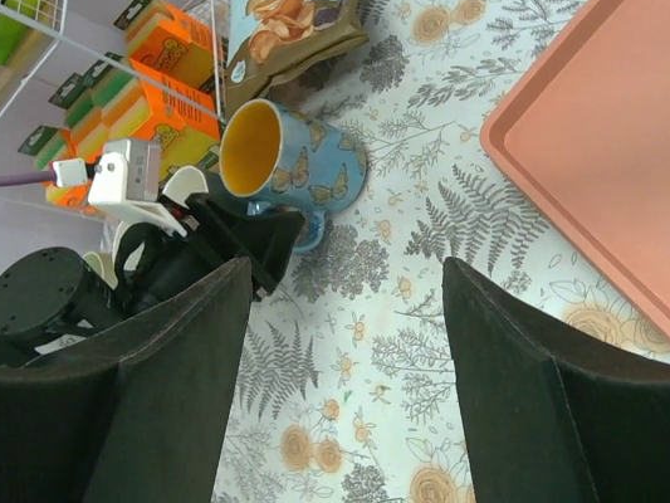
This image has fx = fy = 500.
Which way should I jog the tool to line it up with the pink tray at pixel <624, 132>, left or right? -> right
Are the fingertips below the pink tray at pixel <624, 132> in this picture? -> yes
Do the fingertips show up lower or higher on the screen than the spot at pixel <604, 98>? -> lower
